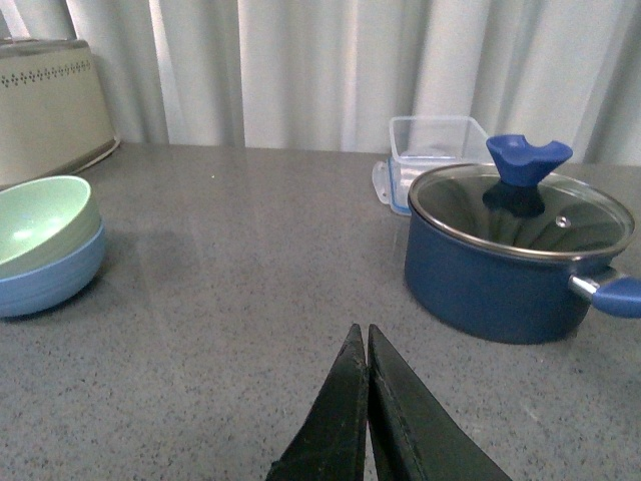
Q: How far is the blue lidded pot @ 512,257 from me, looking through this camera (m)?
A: The depth is 0.269m.
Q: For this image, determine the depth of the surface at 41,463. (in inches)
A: About 9.2in.
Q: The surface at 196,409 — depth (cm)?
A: It's roughly 26.6cm from the lens.
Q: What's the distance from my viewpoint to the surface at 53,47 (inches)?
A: That's 23.1in.
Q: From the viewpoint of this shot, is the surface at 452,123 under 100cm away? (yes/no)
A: Yes.
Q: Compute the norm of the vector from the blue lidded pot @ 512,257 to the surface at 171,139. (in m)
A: They're about 0.692m apart.
